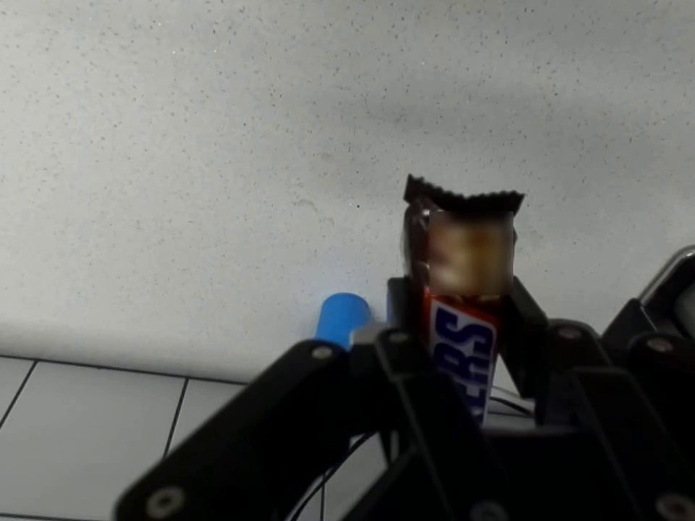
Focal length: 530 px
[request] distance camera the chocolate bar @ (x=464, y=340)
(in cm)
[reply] About 14.9 cm.
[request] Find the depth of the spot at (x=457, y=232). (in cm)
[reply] I'd estimate 14.3 cm.
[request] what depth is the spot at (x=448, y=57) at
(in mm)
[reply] Estimated at 441 mm.
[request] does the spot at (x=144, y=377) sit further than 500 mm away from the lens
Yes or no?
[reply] Yes.
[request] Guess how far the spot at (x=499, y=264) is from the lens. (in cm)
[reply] Somewhere near 14.6 cm.
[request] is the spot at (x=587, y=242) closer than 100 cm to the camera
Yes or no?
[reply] Yes.
